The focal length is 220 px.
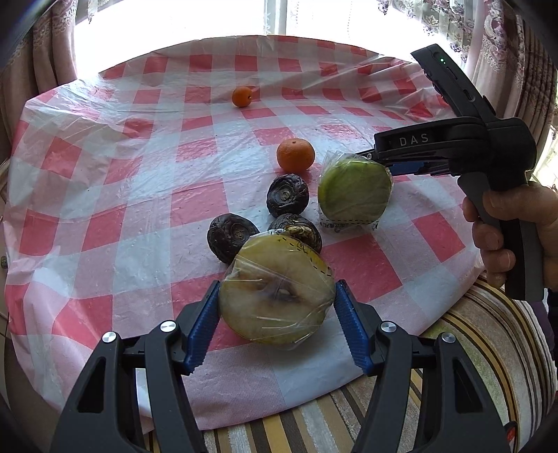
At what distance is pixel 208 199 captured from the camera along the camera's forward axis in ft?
0.65

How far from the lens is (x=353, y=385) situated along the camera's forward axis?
3.95 inches

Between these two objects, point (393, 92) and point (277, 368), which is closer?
point (277, 368)

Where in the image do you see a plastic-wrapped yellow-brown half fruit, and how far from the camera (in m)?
(275, 307), 0.104 m

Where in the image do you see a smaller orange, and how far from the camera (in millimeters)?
(241, 97), 357 millimeters

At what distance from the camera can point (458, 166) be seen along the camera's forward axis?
0.354 ft

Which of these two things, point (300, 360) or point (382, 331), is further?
point (300, 360)

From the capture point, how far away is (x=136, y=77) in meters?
0.31

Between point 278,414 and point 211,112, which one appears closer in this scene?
point 278,414

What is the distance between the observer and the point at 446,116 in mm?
357

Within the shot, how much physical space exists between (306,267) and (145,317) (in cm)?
11.8

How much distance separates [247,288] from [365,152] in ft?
0.49

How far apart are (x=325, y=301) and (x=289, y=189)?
0.10m

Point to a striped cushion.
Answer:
(488, 348)

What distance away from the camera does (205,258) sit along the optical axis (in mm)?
158

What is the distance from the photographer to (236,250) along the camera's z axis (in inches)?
5.34

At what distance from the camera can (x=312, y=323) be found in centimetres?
10.4

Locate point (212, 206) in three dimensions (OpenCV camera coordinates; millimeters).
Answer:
(-63, -24, 193)

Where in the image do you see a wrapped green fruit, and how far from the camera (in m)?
(352, 192), 0.158 m

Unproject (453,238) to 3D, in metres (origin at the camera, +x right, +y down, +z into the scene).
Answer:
(0.188, 0.008, 0.179)

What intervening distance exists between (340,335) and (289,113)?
367mm
